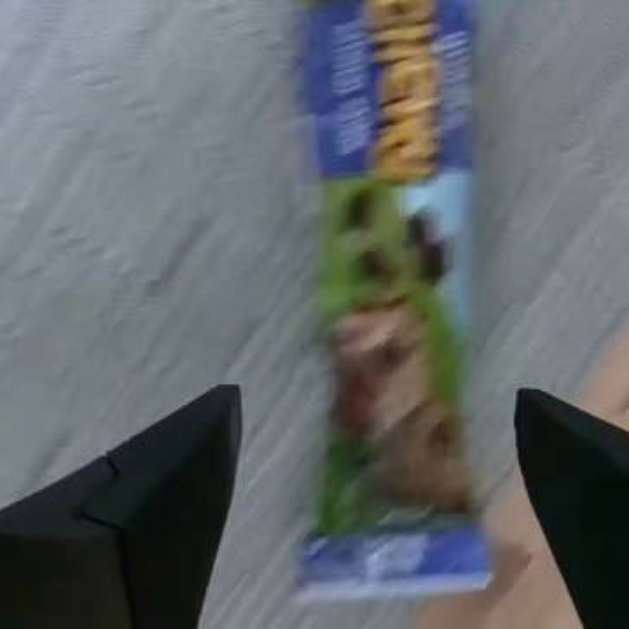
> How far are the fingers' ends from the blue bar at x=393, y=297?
23 millimeters.
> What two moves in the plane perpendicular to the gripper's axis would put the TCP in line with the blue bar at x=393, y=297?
Right: 1 millimeter, up: 23 millimeters.
